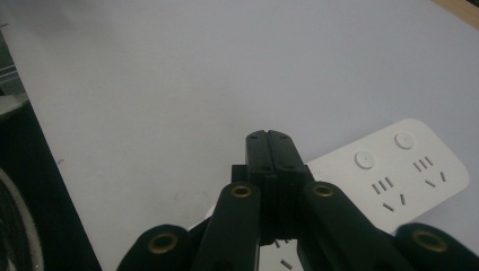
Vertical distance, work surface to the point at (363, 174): 3 cm.
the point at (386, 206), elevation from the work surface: 3 cm.
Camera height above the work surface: 20 cm.
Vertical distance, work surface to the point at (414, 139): 3 cm.
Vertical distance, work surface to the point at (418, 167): 3 cm.
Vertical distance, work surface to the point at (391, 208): 3 cm.
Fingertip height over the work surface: 10 cm.
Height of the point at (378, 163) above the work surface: 3 cm.
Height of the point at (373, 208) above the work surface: 3 cm.
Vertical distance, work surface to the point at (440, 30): 0 cm.
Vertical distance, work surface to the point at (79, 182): 0 cm.
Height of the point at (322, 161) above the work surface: 3 cm.
